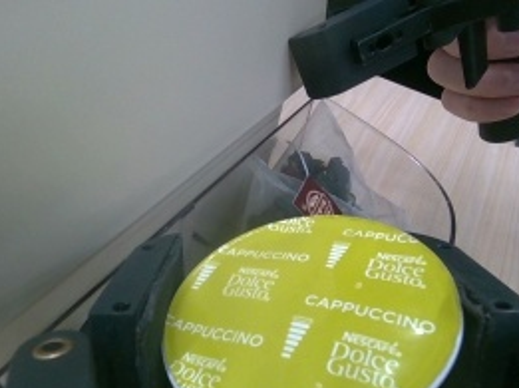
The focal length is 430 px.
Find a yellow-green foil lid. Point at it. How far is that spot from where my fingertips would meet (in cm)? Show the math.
Where the fingertips would meet: pixel (287, 267), depth: about 11.4 cm
Yellow-green foil lid: pixel (313, 339), depth: about 7.2 cm
Ahead = object depth - fingertip depth = 7.2 - 11.4 = -4.2 cm
Right of the fingertips: about 0.1 cm
Down from the fingertips: about 0.9 cm
Distance = sqrt(ahead^2 + right^2 + down^2) = sqrt((-4.2)^2 + 0.1^2 + 0.9^2) = 4.3 cm
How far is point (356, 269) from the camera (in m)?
0.083
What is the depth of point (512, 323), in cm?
7.0
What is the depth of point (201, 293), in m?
0.084
